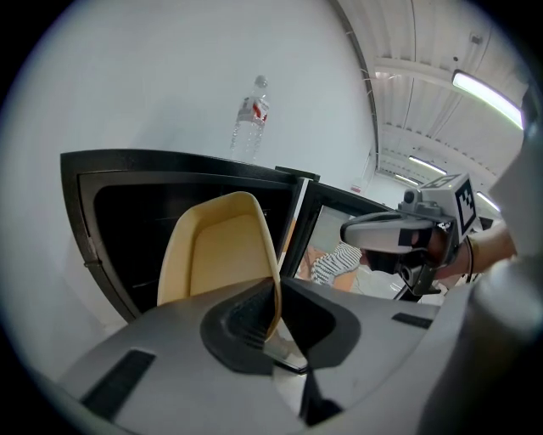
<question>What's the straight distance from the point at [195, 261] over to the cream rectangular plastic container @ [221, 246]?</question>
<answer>About 0.044m.</answer>
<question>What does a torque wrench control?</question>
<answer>How tightly a fastener is turned</answer>
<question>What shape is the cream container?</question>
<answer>It is a shallow, open rectangle with rounded corners.</answer>
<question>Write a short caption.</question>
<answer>A robotic gripper's view of a cream container, with a clear plastic bottle standing behind it near a white wall.</answer>
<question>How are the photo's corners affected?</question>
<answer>Darkened by fisheye vignetting</answer>
